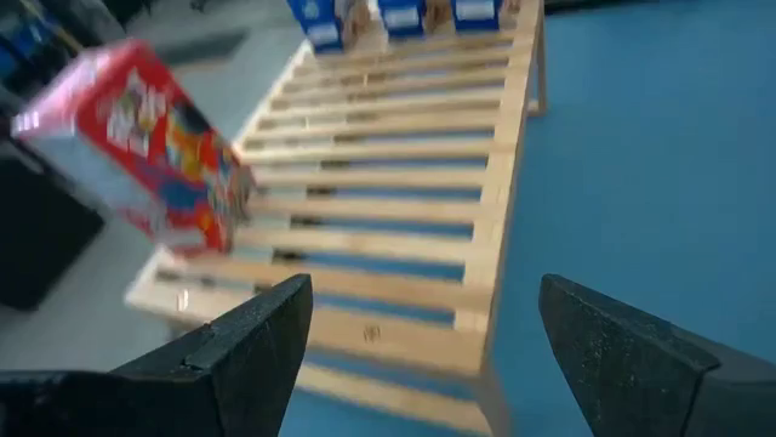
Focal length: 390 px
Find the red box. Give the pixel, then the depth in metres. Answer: (133, 145), 0.212 meters
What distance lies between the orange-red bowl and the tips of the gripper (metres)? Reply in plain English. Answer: This image doesn't seem to have an orange-red bowl in it.
